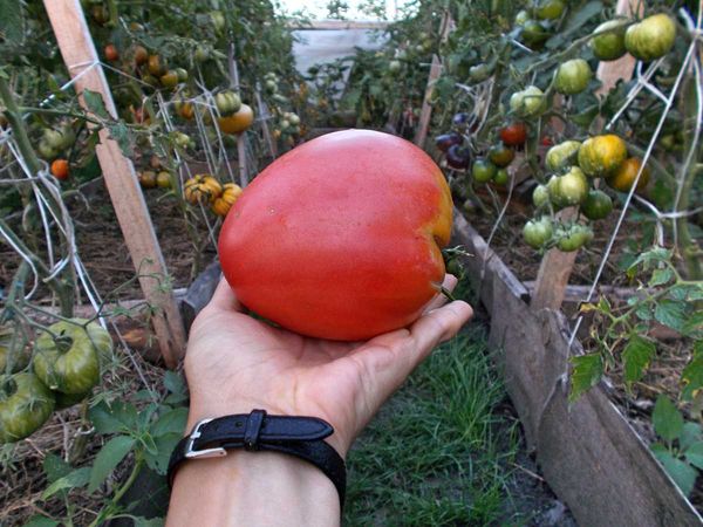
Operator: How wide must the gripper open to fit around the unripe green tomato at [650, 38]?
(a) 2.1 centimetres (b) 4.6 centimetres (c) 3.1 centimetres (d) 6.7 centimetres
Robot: (d)
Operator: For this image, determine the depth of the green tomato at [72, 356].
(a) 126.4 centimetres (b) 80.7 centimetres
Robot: (b)
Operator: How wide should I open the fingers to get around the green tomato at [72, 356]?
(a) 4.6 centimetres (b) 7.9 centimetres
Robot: (b)
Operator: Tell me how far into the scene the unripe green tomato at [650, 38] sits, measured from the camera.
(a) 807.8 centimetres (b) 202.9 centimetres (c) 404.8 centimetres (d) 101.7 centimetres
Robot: (d)
